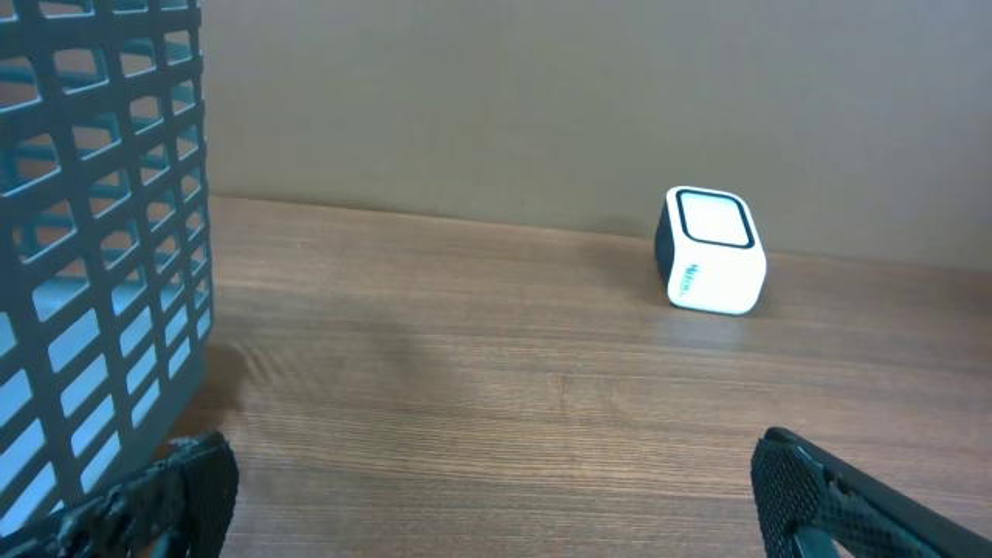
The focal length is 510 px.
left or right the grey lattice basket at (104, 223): Left.
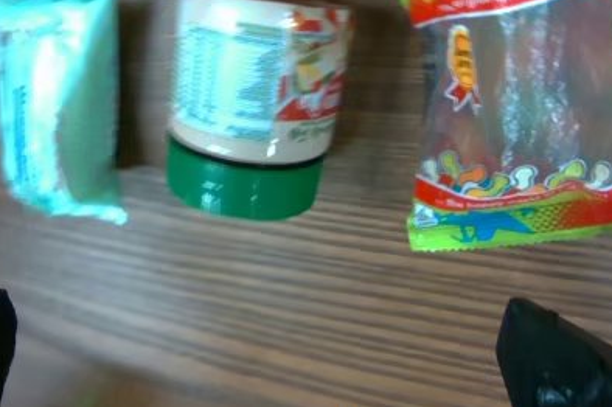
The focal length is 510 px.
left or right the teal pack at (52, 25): Left.
